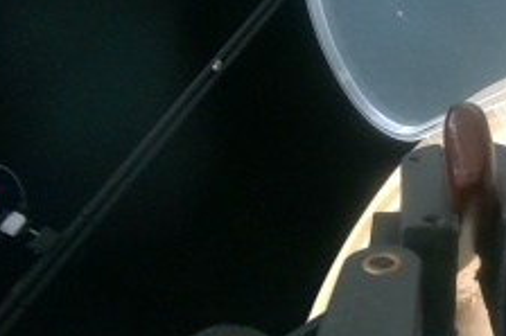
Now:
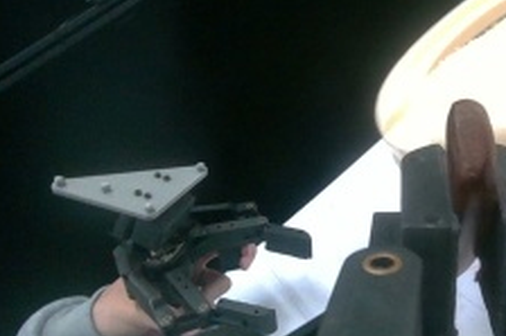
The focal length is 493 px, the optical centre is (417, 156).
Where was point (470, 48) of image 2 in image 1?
hidden
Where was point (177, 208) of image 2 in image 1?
out of view
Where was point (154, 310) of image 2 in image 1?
out of view
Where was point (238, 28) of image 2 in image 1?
[193, 221]
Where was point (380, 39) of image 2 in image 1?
[334, 177]
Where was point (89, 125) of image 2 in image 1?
out of view
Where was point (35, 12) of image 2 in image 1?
out of view
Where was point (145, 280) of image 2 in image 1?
out of view
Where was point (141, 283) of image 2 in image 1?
out of view
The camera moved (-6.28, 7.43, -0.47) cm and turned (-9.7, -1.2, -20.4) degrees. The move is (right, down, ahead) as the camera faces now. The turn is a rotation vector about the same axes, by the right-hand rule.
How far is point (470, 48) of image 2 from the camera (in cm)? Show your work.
Match in image 1: hidden, so can't triangulate
Depth by eye: about 27.8 cm
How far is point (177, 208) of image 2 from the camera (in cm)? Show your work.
Match in image 1: out of view, so can't triangulate
Depth by eye: about 35.8 cm
